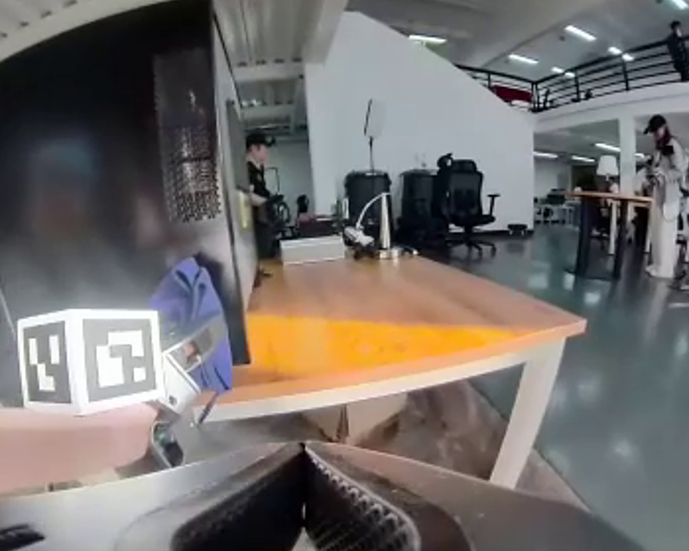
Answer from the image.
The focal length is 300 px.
Where along the depth axis is pixel x=465, y=191, counting from the camera? Roughly is fine.
4.0 m.
is pixel x=384, y=323 nearer to camera compared to pixel x=121, y=243
Reply YES or NO.
NO.
Need the camera-distance difference: pixel x=463, y=248 minus pixel x=410, y=250. Roughly is fine.
3.1 m.
the depth at pixel x=180, y=302? Roughly is fine.
0.3 m.
Please report the distance between the lens and pixel x=575, y=219. Roughly is fine.
6.1 m.
What is the direct line distance between pixel x=575, y=219 and pixel x=121, y=243? Roughly is fine.
8.1 m.
